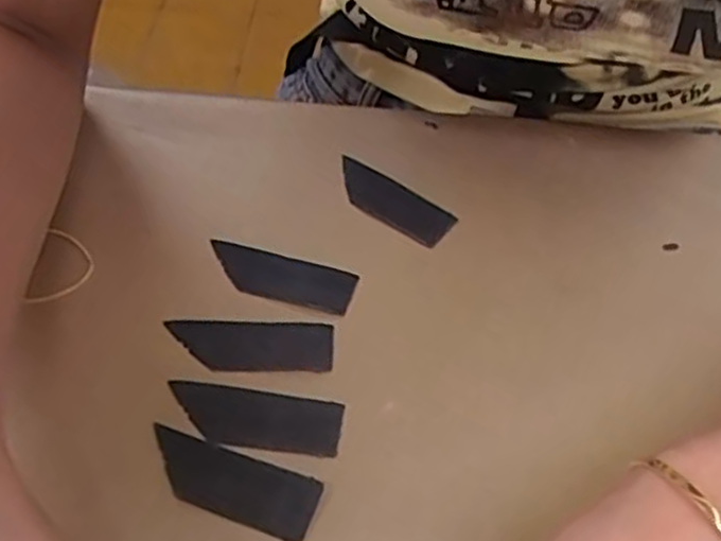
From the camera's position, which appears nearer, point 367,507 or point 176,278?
point 367,507

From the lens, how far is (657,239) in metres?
0.350

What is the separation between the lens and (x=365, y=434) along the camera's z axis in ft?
0.937

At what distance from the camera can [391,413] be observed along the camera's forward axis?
0.959 feet

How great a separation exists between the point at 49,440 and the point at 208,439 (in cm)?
5.5

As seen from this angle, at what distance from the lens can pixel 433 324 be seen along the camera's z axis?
31.7 cm

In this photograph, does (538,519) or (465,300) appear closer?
(538,519)

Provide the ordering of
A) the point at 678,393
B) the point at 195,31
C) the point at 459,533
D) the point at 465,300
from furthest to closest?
the point at 195,31, the point at 465,300, the point at 678,393, the point at 459,533

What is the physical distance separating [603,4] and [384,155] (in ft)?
0.443

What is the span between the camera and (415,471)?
278 millimetres

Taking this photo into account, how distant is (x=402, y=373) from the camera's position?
30.4cm

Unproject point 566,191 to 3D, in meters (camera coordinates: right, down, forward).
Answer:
(0.099, -0.038, 0.364)

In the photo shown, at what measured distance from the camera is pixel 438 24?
30.7cm

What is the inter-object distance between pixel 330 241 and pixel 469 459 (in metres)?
0.117

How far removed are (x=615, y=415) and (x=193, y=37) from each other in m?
1.390

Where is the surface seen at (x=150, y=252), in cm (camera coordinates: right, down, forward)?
(-9.0, -0.8, 34.1)

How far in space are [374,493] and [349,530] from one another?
0.015m

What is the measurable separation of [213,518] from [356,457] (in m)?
0.053

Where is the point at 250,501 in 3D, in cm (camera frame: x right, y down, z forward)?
(-3.7, 7.9, 26.9)

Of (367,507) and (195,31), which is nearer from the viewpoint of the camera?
(367,507)

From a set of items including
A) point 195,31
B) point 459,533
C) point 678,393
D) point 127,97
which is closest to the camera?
point 459,533

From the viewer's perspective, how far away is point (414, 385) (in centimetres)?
30.0

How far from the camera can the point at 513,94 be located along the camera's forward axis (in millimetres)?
408
